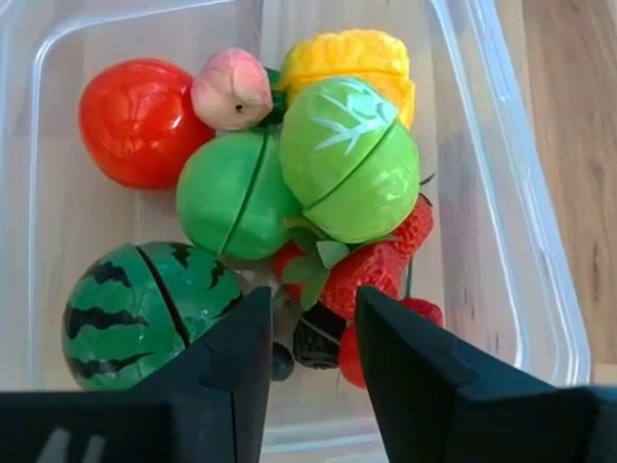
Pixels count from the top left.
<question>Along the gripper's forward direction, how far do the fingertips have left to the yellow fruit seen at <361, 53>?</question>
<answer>Around 8.3 centimeters</answer>
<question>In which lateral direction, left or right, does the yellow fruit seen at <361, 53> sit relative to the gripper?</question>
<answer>Right</answer>
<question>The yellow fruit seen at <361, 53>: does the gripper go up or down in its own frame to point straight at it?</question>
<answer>Up</answer>
